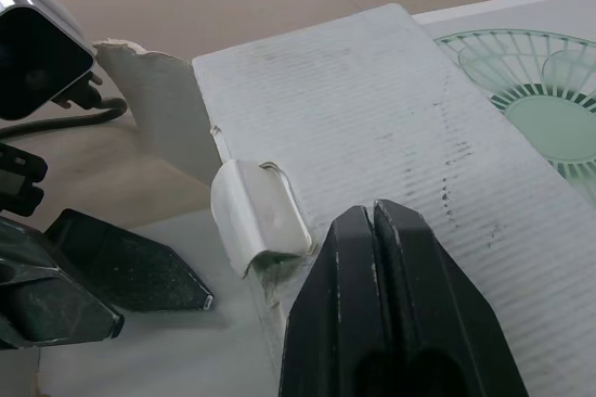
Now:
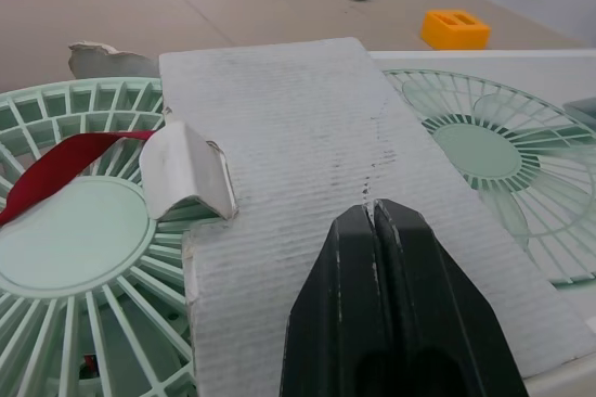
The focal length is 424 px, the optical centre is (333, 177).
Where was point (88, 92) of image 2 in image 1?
moved
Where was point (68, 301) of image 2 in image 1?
moved
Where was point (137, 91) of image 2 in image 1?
moved
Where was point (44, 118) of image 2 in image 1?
moved
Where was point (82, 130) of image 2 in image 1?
moved
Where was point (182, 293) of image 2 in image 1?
hidden
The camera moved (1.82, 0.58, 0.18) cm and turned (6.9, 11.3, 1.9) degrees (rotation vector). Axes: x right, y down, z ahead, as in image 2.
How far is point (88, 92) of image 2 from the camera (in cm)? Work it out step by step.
Match in image 1: it moved, so can't triangulate
Depth by eye: about 14.5 cm
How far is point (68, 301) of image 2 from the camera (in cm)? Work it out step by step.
Match in image 1: it moved, so can't triangulate
Depth by eye: about 9.1 cm
